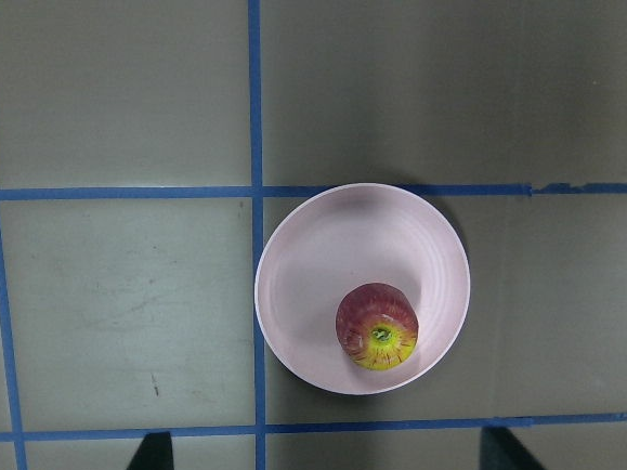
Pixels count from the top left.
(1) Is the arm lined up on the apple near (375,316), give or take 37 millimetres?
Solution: No
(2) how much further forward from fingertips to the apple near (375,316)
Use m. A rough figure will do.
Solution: 0.26 metres
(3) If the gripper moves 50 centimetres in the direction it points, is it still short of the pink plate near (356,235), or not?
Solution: No
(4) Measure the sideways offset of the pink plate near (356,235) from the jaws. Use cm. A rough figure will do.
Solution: 6 centimetres to the right
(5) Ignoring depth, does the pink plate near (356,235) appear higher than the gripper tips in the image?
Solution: Yes
